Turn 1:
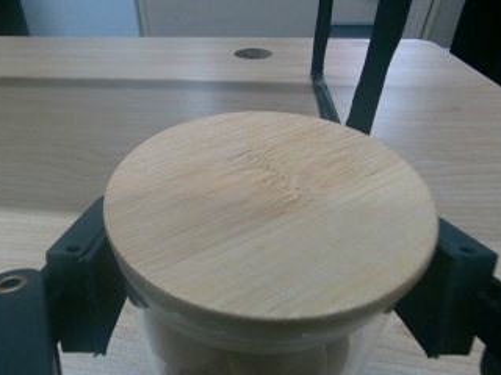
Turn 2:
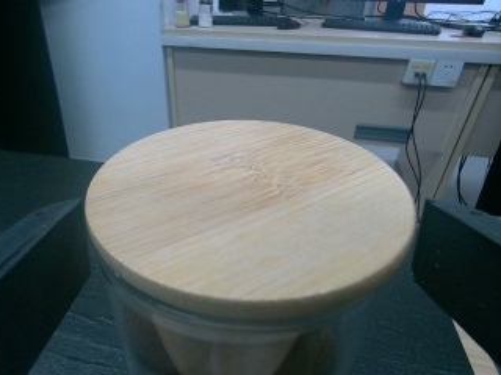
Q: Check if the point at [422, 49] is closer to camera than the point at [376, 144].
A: yes
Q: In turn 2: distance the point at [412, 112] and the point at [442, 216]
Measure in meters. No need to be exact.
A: I get 1.41 metres.
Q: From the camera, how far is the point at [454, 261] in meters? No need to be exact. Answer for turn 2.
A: 0.09 metres from the camera.
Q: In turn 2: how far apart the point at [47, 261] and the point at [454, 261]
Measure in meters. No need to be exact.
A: Close to 0.09 metres.
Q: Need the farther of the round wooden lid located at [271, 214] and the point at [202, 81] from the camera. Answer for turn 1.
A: The point at [202, 81] is deeper.
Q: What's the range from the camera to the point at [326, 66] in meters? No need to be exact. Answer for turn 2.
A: The camera is 1.29 metres from the point at [326, 66].
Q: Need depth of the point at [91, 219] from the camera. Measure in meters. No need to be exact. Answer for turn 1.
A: It's roughly 0.07 metres from the lens.
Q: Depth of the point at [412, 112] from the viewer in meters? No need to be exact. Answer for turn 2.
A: It's about 1.35 metres away.
